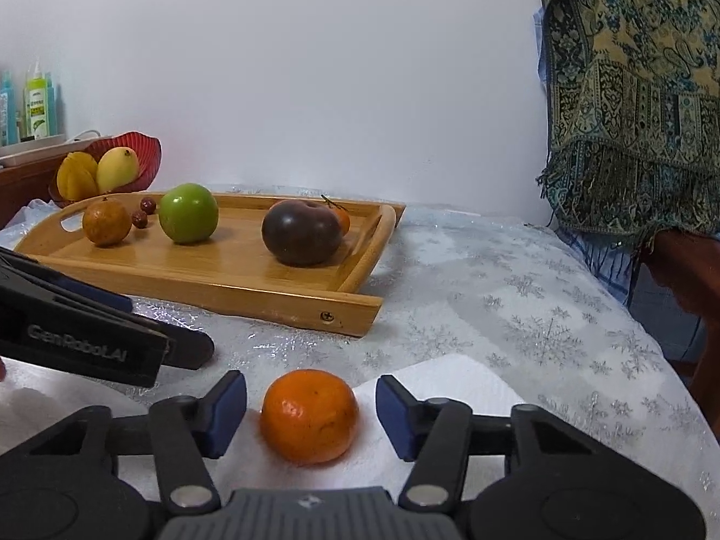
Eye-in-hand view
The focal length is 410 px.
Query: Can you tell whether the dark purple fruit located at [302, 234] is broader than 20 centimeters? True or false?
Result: False
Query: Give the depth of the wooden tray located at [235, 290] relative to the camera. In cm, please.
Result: 25 centimeters from the camera.
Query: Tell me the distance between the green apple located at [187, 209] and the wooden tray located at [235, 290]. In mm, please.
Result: About 143 millimeters apart.
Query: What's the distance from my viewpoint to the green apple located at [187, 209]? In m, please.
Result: Looks like 0.35 meters.
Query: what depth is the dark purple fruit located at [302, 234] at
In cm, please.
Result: Roughly 31 centimeters.
